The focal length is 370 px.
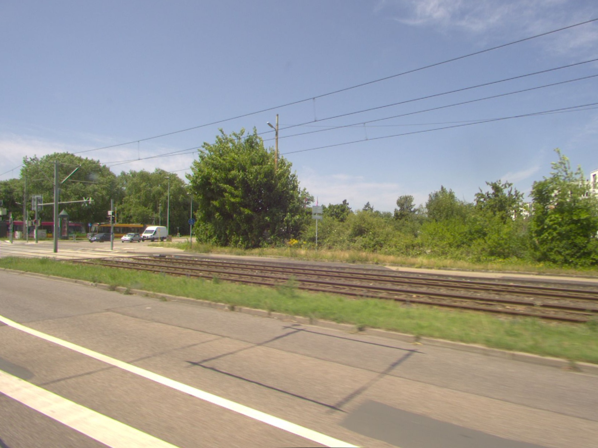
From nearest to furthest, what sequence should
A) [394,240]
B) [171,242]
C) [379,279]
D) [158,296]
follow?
[158,296]
[379,279]
[394,240]
[171,242]

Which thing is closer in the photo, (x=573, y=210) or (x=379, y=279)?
(x=379, y=279)

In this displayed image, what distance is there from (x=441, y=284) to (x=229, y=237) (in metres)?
22.8

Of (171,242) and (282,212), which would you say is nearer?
(282,212)

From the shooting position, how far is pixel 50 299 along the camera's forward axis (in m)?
8.66

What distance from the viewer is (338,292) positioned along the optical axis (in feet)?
34.7

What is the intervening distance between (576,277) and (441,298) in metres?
10.6

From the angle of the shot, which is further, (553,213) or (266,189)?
(266,189)

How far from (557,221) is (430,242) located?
24.5 ft

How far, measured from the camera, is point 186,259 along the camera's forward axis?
24013mm

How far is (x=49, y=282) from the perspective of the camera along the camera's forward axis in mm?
11563

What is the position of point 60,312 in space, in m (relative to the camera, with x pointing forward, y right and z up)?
(7.36, -4.60, -1.65)

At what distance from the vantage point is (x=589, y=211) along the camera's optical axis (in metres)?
16.9

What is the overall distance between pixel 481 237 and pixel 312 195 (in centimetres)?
1387

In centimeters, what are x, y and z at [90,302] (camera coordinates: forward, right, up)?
(850, -466, -169)

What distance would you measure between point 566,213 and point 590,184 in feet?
5.51

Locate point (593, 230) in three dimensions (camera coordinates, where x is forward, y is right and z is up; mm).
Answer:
(16741, 14094, -274)

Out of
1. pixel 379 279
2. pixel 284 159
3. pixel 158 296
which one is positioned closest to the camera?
pixel 158 296

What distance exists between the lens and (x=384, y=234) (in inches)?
985

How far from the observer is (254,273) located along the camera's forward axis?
16.6m

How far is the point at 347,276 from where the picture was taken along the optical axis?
47.5ft

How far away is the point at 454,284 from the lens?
1323 cm

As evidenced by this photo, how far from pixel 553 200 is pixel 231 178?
911 inches
